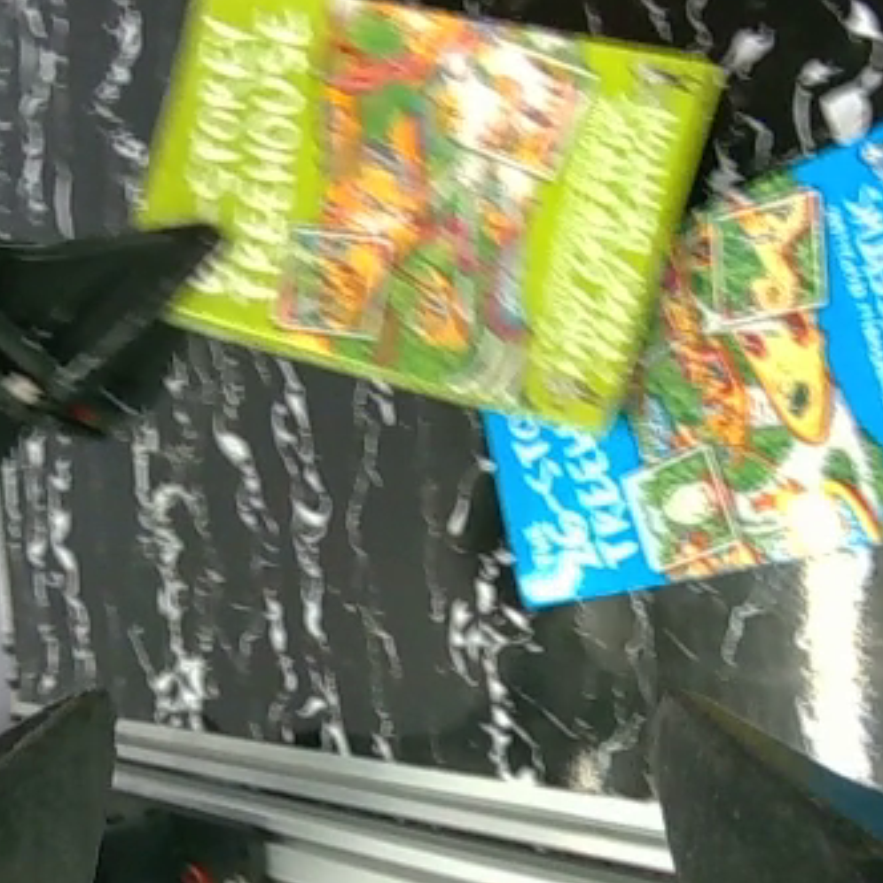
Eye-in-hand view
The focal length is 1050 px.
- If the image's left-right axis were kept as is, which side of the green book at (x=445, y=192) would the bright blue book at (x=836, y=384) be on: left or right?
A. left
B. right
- B. right
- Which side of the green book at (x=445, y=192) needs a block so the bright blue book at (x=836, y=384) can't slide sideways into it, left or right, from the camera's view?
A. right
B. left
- A. right
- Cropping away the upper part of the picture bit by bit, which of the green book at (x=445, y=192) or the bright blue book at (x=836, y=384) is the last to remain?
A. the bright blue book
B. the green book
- A. the bright blue book
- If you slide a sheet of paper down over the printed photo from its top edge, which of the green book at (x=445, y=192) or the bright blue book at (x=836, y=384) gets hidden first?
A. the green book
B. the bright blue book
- A. the green book
